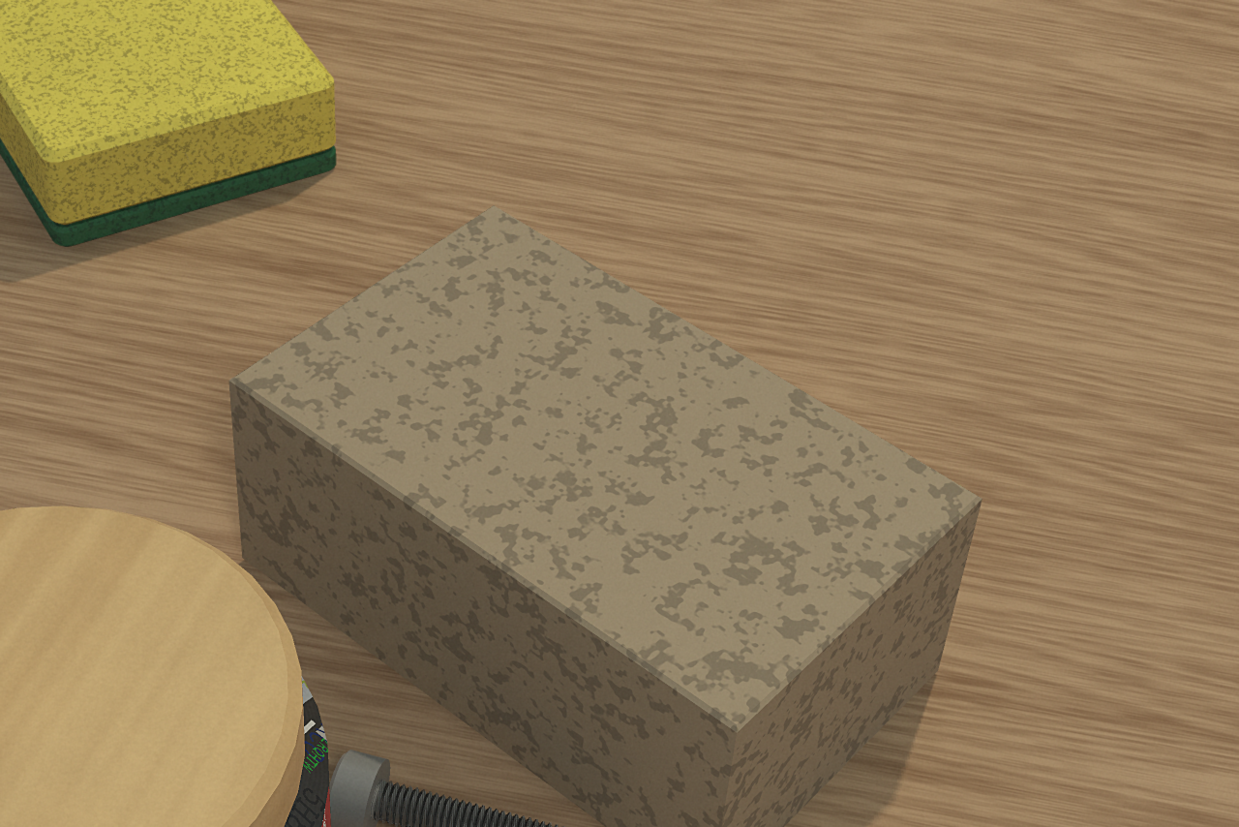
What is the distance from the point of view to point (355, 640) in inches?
17.66

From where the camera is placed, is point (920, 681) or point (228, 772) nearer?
point (228, 772)

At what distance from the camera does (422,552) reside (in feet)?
1.35

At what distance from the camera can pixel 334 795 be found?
40.7 cm

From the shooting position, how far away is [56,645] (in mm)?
323

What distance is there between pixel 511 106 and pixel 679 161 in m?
0.05

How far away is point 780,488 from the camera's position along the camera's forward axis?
416mm

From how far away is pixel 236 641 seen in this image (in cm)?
32.6

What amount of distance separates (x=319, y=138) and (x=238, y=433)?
133 millimetres

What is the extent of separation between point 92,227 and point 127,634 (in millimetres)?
224

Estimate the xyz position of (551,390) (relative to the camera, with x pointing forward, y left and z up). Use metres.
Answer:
(0.431, 0.013, 0.004)

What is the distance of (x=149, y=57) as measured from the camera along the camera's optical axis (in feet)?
1.77

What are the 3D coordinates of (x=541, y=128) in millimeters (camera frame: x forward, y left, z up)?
(577, 20, 74)

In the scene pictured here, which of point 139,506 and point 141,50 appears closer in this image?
point 139,506

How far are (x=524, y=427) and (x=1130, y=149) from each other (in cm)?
23.5

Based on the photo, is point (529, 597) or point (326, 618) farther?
point (326, 618)

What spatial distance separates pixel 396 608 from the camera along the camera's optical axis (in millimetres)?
431

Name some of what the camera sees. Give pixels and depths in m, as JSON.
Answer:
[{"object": "box", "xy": [597, 532], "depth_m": 0.405}]
